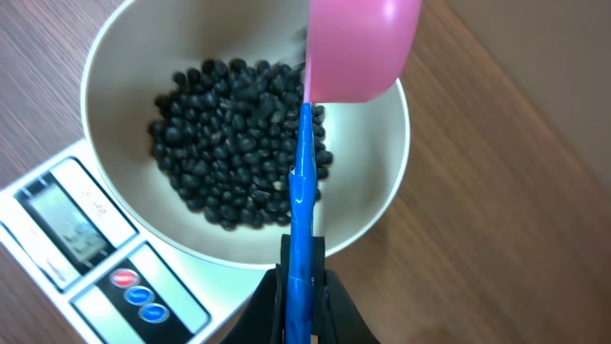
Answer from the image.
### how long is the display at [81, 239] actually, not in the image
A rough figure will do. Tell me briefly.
Probably 52 millimetres.

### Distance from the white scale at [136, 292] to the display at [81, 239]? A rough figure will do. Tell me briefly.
Approximately 48 millimetres.

